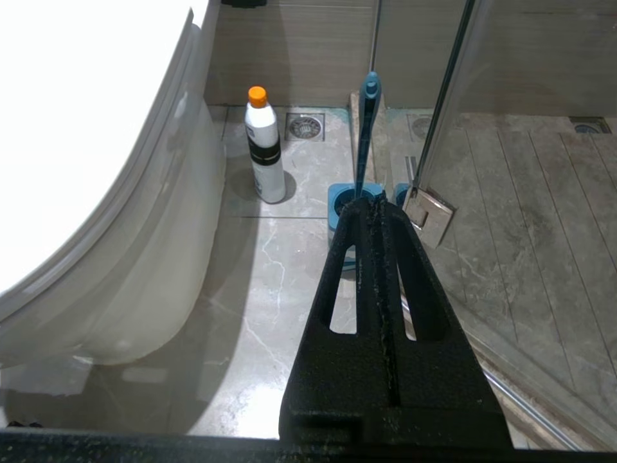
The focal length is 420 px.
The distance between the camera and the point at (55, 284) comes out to 393 millimeters.
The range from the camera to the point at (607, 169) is 350 millimeters.
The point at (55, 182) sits 429 millimeters from the camera.
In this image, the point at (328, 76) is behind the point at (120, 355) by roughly 300 millimeters.
